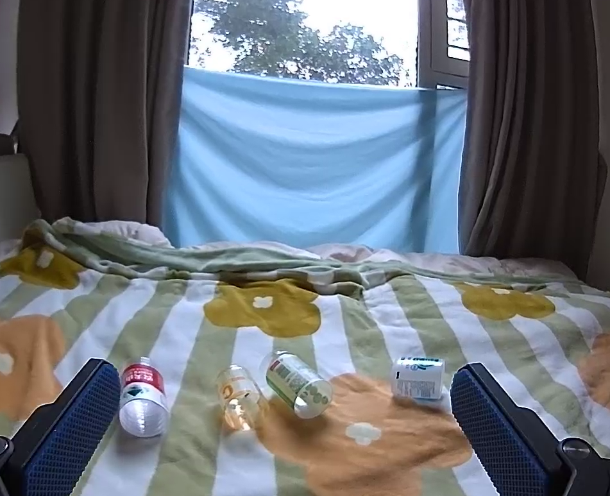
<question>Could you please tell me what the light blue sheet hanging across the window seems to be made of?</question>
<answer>Fabric</answer>
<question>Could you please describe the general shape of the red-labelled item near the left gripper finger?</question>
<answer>Roughly cylindrical, narrower at the top</answer>
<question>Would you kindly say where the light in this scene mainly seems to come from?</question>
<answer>Daylight through the window</answer>
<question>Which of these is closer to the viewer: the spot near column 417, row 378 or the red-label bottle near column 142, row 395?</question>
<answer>the red-label bottle</answer>
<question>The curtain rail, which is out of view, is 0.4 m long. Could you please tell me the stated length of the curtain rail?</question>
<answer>0.4 m</answer>
